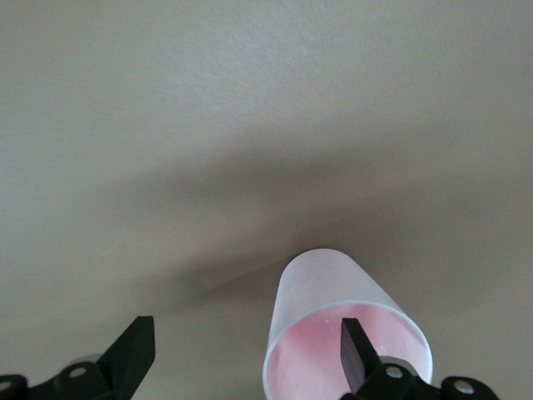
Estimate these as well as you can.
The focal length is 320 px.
With the gripper as reference, the pink cup at pixel x=325, y=287 sits to the right.
To aim directly at the pink cup at pixel x=325, y=287, the end effector must shift, in its own camera frame, up.
